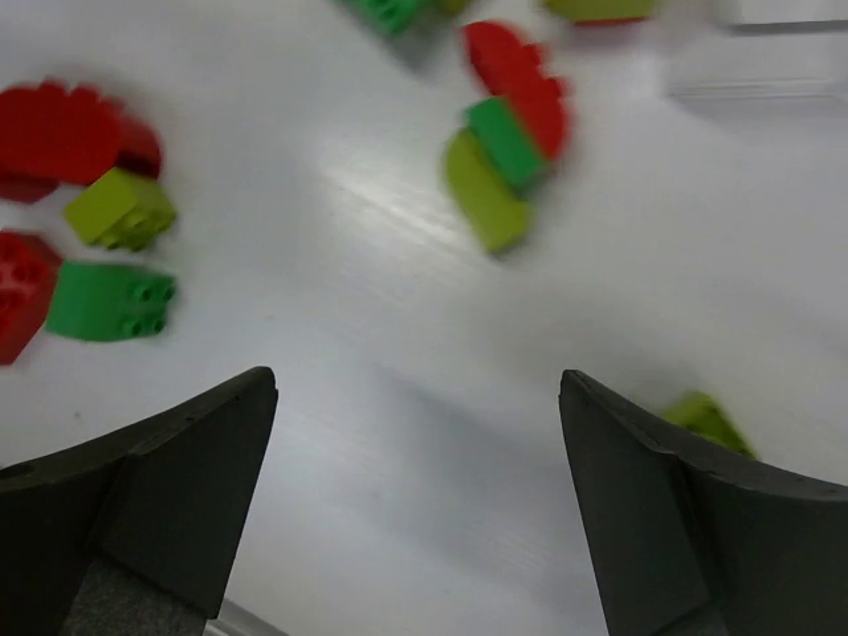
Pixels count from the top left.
(1) I'm curious how wide the yellow-green lego seen at (125, 211) is. Give it in m. Roughly is fine. Answer in JSON.
Solution: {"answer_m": 0.04}
